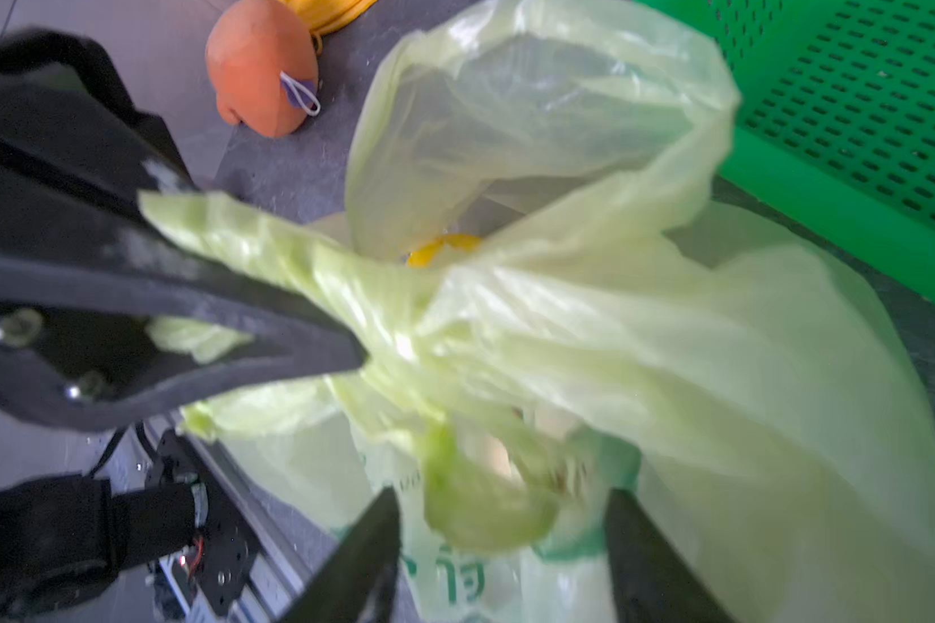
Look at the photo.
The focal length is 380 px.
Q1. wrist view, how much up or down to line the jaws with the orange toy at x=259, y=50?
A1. In the gripper's frame, the orange toy at x=259, y=50 sits relative to its pointing line, up or down, at 11.3 centimetres up.

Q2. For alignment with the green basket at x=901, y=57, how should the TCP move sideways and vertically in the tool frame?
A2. To center the green basket at x=901, y=57 on the tool axis, the gripper moves 19.5 centimetres right and 9.9 centimetres up.

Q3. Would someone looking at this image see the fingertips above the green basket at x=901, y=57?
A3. No.

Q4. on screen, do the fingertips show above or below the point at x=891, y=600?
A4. The fingertips appear above the point at x=891, y=600 in the frame.

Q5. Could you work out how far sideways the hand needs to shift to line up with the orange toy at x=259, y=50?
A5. In the left-right direction, the orange toy at x=259, y=50 is displaced from the claw by 22.8 centimetres left.

